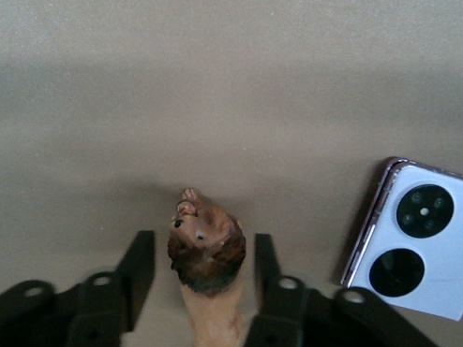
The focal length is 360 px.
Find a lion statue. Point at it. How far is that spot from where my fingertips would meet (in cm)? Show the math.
Where the fingertips would meet: pixel (204, 268), depth ≈ 16.4 cm
Lion statue: pixel (207, 250), depth ≈ 14.7 cm
Ahead = object depth − fingertip depth = 14.7 − 16.4 = -1.7 cm
Right of the fingertips ≈ 0.2 cm
Down from the fingertips ≈ -1.4 cm
Distance = √(ahead² + right² + down²) = √((-1.7)² + 0.2² + (-1.4)²) = 2.2 cm
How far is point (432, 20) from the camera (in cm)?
18.6
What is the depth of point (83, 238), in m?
0.210
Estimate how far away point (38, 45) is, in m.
0.186
